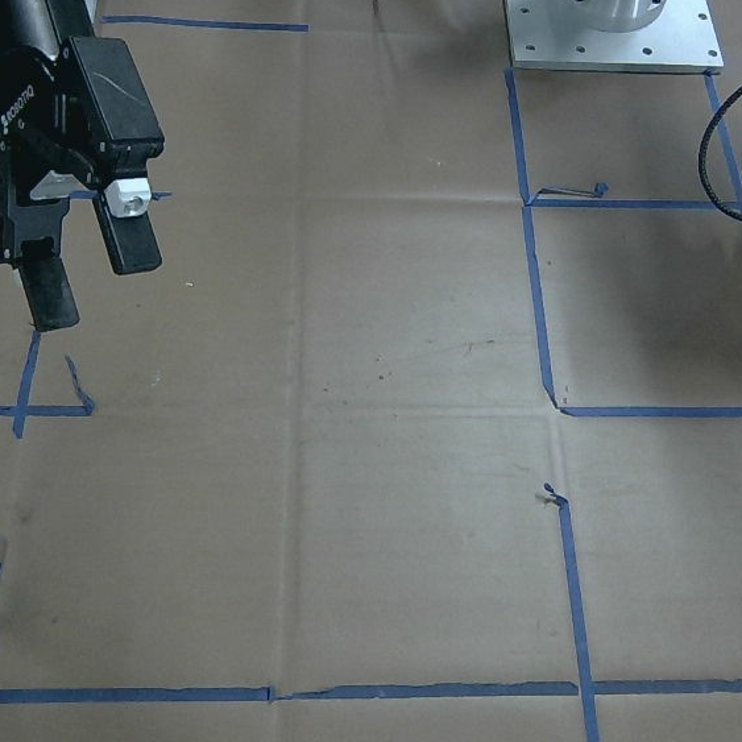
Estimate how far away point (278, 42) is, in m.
1.08
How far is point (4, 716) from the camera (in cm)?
71.4
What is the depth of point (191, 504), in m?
0.80
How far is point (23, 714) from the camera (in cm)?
71.6
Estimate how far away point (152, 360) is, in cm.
86.9
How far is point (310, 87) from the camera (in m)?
1.04
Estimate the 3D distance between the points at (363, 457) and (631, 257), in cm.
35.3
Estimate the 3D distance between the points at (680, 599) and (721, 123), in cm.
53.6
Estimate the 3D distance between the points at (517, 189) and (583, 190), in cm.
7.2
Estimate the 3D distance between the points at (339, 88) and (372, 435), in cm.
41.2
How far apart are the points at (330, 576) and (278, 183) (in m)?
0.41
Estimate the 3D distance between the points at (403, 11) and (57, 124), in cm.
74.5
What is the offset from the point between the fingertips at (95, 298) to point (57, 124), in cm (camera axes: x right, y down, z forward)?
-1.3, -8.2, -1.7
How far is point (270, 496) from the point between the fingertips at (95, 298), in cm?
40.9
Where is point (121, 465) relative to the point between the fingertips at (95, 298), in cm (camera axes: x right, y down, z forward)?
-8.9, 15.9, 37.5
